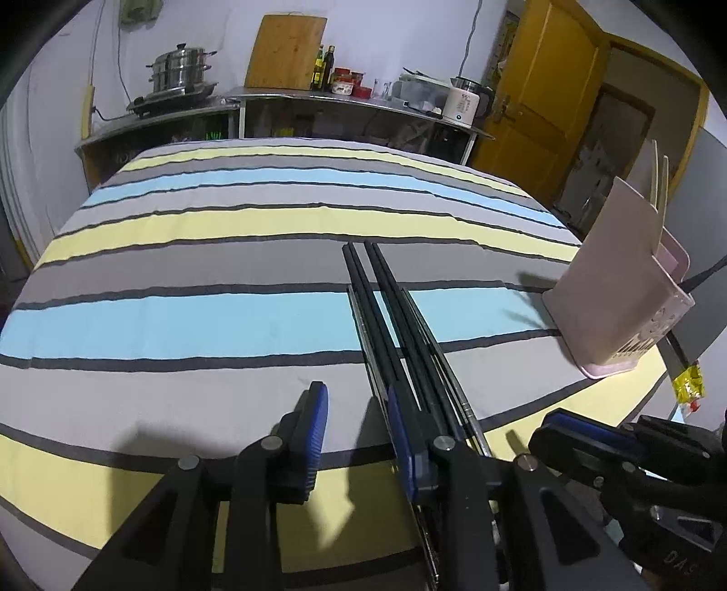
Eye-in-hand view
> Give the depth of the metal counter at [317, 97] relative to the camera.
about 0.79 metres
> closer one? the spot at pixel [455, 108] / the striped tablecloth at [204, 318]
the striped tablecloth at [204, 318]
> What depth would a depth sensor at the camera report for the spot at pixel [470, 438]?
about 0.13 metres
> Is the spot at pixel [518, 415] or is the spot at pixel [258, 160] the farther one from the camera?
the spot at pixel [258, 160]
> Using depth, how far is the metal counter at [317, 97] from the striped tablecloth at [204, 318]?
about 1.05 metres
